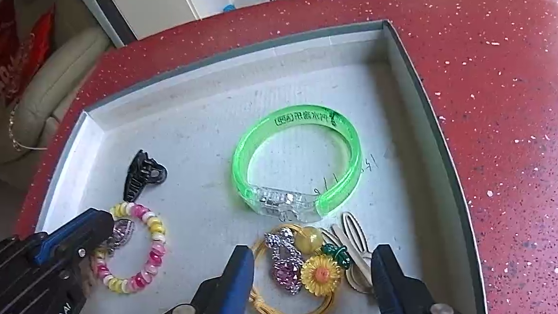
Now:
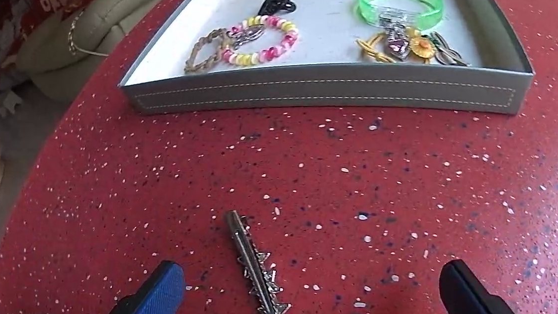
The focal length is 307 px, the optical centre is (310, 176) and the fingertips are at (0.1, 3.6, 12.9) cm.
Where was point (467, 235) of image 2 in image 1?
out of view
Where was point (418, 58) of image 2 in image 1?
[314, 298]
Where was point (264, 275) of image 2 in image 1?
out of view
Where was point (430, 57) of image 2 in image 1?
[332, 291]
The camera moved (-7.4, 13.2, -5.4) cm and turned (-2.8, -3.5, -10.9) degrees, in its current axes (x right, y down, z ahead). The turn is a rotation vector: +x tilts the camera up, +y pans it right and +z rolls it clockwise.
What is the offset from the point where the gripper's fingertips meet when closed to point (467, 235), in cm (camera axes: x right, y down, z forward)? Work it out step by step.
Same point in image 1: out of view, so can't triangulate
Depth by eye ≈ 13.7 cm
Right of the camera ≈ 7.8 cm
Down from the camera ≈ 2.9 cm
From the fingertips = (right, down, depth) - fingertips = (7.8, 2.9, 13.7) - (0.1, 3.6, 12.9) = (7.7, -0.7, 0.8) cm
Is that point where the fingertips would close? no
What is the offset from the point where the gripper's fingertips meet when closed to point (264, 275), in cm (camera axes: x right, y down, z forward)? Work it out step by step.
Same point in image 1: out of view, so can't triangulate
Depth by eye ≈ 14.0 cm
Right of the camera ≈ -2.2 cm
Down from the camera ≈ 4.7 cm
From the fingertips = (right, down, depth) - fingertips = (-2.2, 4.7, 14.0) - (0.1, 3.6, 12.9) = (-2.3, 1.1, 1.1) cm
Is that point where the fingertips would close? maybe
